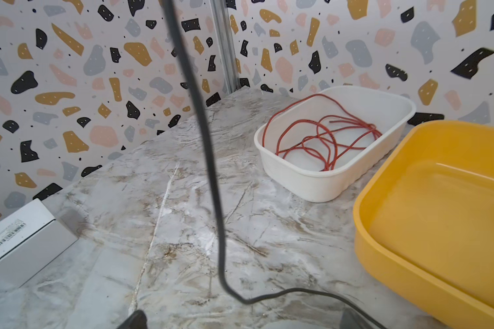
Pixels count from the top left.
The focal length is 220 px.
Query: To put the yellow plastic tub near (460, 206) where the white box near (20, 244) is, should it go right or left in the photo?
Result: Left.
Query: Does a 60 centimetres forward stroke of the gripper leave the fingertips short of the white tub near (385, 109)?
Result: Nope.
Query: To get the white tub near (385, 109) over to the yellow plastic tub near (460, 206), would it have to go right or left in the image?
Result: Right.
